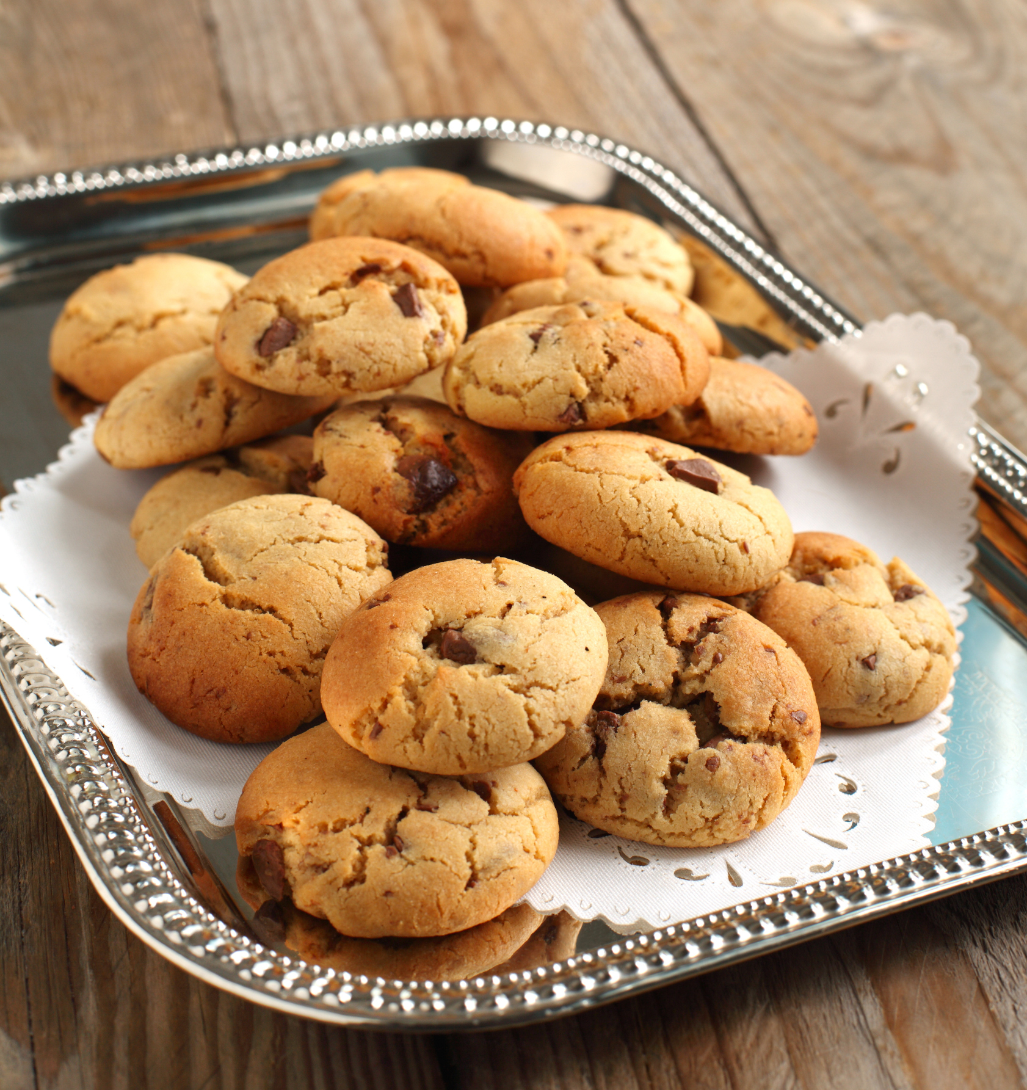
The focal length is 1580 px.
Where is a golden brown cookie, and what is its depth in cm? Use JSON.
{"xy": [392, 839], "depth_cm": 28.5}
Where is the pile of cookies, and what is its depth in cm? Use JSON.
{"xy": [477, 560], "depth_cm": 31.6}
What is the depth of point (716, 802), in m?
0.297
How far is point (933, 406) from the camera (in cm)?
39.7
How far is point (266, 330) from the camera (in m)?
0.341
